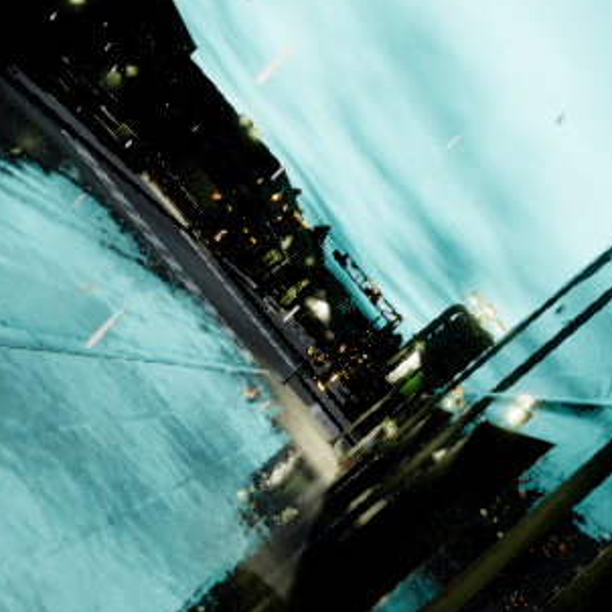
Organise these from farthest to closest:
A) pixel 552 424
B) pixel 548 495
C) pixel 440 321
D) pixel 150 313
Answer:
pixel 440 321, pixel 150 313, pixel 552 424, pixel 548 495

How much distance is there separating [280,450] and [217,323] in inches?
468

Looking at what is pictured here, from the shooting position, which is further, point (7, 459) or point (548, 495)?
point (7, 459)

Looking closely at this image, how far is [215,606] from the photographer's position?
7.97 metres

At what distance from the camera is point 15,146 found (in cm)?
1919

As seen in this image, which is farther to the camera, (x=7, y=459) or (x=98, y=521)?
(x=98, y=521)

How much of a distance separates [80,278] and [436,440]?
853 cm

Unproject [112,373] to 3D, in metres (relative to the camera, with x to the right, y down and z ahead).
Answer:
(-3.12, 1.12, 11.01)

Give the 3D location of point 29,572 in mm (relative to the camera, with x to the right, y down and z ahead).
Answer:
(-2217, 2170, 5546)

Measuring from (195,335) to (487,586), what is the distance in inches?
695

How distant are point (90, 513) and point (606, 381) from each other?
6458 millimetres

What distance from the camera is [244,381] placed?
2221 centimetres

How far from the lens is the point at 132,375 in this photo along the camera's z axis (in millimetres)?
11881

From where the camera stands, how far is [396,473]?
13558mm

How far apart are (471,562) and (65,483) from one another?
424 centimetres

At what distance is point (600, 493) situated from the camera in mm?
5428

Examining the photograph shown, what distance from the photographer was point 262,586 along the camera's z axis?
9.78m

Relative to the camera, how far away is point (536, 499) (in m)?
5.83

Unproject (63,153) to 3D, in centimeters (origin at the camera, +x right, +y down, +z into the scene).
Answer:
(-943, -604, 2663)

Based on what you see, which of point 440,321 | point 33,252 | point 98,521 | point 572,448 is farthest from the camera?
point 440,321

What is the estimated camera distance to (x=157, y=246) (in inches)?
1217

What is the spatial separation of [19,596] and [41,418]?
277 cm

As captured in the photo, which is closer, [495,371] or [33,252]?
[33,252]
